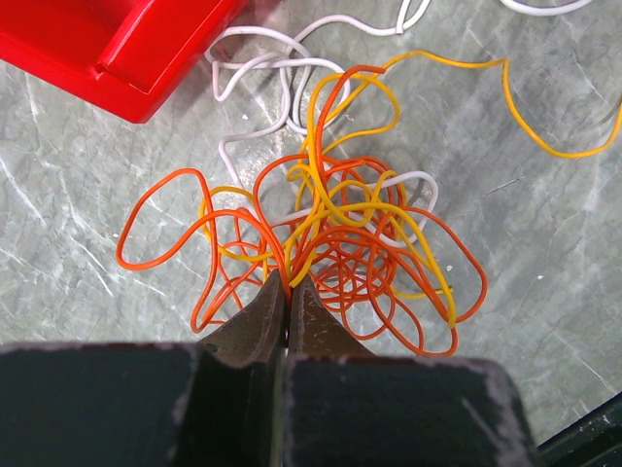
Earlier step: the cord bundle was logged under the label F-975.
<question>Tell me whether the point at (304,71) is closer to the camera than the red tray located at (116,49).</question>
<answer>No.</answer>
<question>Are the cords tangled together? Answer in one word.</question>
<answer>Yes</answer>
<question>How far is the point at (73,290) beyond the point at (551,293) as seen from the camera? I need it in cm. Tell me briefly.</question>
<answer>4.0 cm, approximately.</answer>
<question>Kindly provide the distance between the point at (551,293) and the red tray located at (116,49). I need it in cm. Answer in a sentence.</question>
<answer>That's roughly 22.2 cm.</answer>
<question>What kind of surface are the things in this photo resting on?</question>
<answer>They are on a grey surface with pale, marble-like streaks.</answer>
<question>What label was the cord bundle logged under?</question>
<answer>F-975</answer>
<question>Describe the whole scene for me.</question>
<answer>A dark two-fingered gripper reaches in from the bottom of the view, with its tips at a tangle of orange, yellow and white cords. The cords lie on a grey, streaked surface. Part of a bright red plastic container shows in the upper left corner.</answer>
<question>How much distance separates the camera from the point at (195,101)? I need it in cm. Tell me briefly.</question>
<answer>About 18.5 cm from the camera.</answer>
